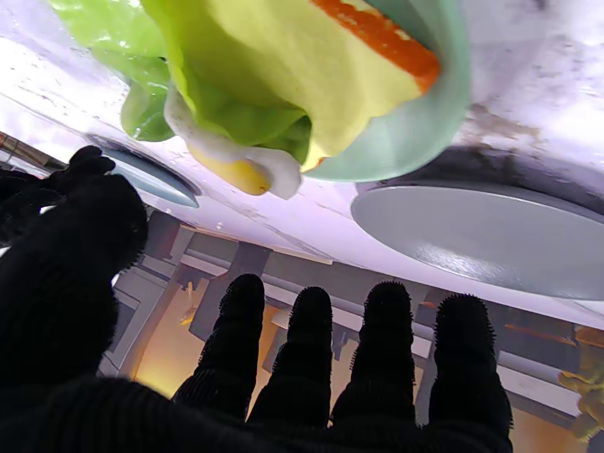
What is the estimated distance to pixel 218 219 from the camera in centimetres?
72.3

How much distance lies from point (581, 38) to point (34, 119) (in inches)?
23.38

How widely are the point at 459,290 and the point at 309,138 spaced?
1.323 ft

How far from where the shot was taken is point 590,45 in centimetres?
10.3

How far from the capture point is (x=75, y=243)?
0.214 feet

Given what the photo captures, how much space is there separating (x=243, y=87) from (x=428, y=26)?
0.081 meters

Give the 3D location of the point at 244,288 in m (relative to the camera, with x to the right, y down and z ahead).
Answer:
(-0.024, 0.026, 0.140)

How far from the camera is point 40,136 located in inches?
22.51

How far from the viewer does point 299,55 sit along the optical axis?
0.126m

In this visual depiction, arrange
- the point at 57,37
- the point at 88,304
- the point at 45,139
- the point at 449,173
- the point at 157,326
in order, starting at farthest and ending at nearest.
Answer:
the point at 157,326
the point at 45,139
the point at 57,37
the point at 449,173
the point at 88,304

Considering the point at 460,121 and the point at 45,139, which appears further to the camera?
the point at 45,139

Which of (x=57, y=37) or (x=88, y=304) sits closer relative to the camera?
(x=88, y=304)

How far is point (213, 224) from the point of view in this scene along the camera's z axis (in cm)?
84.5

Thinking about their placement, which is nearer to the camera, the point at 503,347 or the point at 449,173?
the point at 449,173

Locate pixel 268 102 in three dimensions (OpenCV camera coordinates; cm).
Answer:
(-1.6, -5.7, 16.0)

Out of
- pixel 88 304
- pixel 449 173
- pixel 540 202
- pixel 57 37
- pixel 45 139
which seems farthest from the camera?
pixel 45 139

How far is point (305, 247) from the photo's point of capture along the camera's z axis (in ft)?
2.094

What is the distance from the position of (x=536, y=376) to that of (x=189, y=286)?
0.802m

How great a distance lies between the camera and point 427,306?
1.704 ft

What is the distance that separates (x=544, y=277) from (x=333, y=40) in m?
0.236

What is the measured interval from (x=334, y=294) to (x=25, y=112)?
21.77 inches

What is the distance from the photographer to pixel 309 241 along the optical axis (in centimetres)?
57.3

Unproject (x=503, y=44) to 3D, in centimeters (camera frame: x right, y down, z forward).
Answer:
(6.5, -5.8, 11.3)
